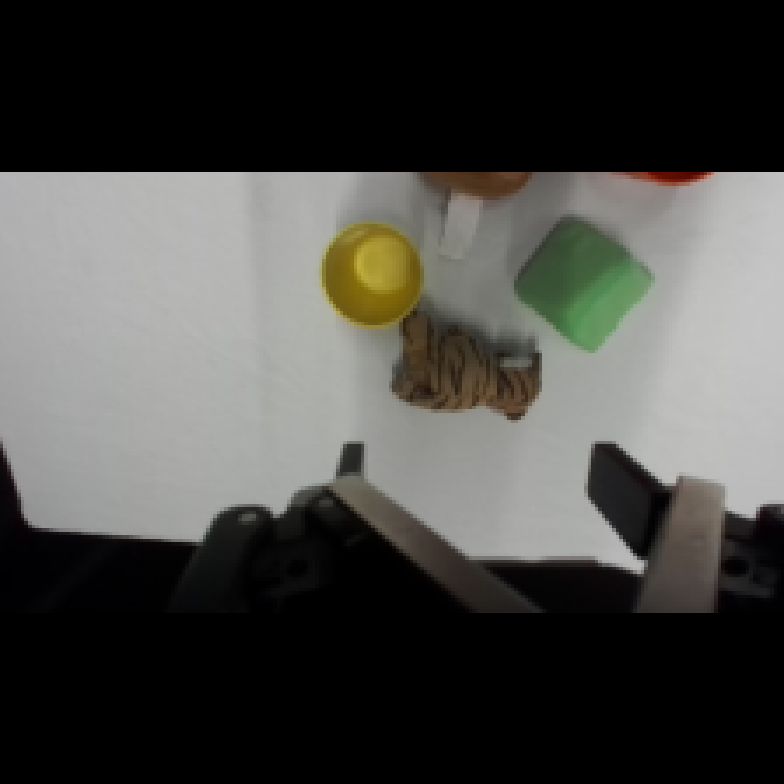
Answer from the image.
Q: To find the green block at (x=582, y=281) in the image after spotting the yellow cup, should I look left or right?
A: right
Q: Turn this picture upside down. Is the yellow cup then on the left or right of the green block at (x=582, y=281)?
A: right
